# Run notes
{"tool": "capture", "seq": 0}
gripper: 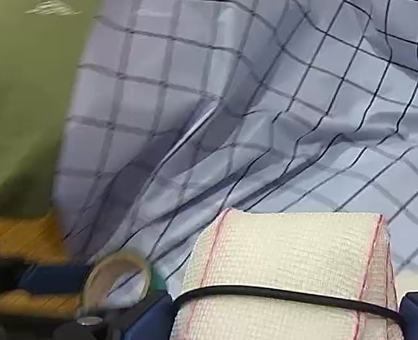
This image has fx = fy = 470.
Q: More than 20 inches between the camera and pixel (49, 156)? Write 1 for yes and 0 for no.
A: 0
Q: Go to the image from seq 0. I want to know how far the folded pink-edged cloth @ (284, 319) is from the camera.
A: ~4.4 inches
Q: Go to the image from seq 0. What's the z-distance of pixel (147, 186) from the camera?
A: ~15.1 inches
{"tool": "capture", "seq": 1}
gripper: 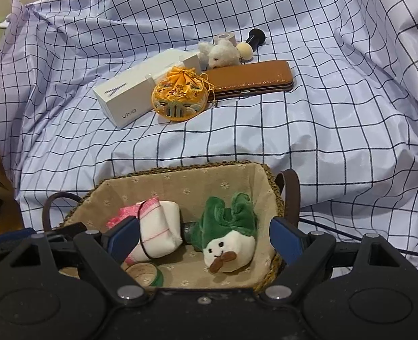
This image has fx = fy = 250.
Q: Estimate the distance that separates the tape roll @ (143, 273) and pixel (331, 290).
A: ~10.1 inches
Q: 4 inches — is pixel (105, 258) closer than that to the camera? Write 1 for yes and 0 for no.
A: 1
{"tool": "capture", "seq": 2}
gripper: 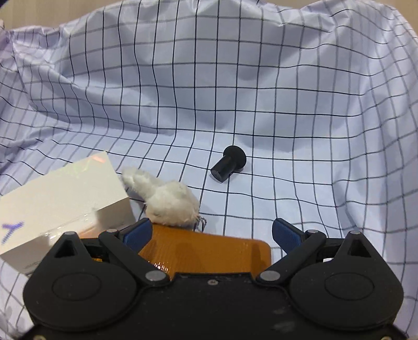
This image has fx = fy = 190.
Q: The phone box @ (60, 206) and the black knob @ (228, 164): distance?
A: ~8.9 inches
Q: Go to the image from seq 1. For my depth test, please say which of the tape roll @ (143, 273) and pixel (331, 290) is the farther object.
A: the tape roll @ (143, 273)
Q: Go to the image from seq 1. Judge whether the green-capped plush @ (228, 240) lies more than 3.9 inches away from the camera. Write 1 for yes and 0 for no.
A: 1
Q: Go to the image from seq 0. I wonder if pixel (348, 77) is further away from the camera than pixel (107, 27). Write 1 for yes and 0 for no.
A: 1
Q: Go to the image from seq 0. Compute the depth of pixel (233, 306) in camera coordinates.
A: ~4.6 inches
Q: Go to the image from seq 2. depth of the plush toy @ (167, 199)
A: ~7.5 inches
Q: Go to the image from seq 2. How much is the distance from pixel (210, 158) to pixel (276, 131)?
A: ~4.6 inches
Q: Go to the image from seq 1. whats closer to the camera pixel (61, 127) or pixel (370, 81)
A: pixel (370, 81)
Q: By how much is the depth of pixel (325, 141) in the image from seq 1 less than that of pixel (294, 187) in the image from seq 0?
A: 4.6 inches
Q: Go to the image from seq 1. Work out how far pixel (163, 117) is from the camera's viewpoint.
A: ~13.8 inches
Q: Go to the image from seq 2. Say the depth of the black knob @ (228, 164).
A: ~11.1 inches
